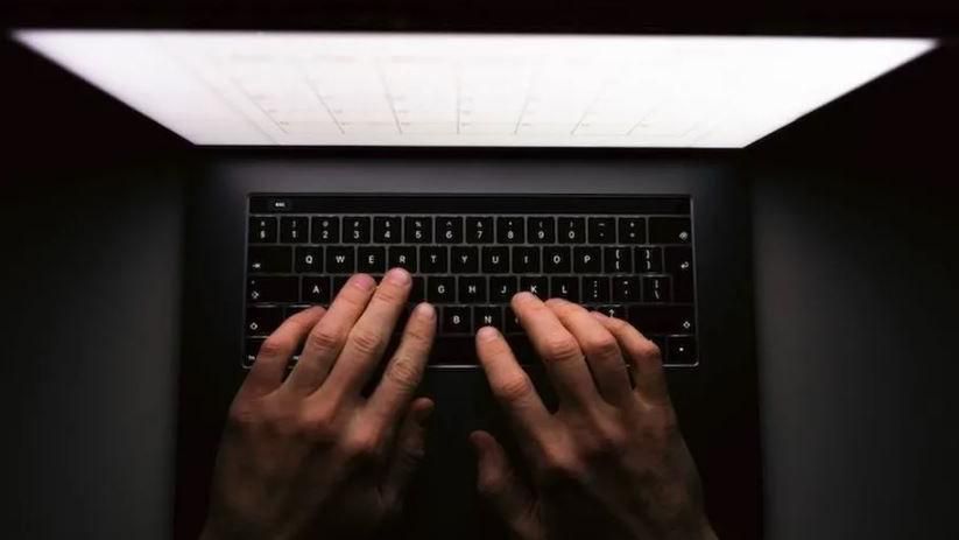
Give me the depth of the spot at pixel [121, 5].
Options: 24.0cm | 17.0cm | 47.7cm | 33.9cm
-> 24.0cm
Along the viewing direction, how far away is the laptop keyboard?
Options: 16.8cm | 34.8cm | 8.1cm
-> 34.8cm
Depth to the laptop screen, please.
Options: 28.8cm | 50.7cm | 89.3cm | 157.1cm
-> 28.8cm
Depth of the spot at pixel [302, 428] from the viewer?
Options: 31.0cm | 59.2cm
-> 31.0cm
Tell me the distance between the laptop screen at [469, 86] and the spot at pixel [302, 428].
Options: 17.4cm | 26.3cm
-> 17.4cm
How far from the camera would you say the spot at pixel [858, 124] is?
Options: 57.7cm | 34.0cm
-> 34.0cm
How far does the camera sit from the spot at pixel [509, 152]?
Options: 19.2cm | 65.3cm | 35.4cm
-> 35.4cm
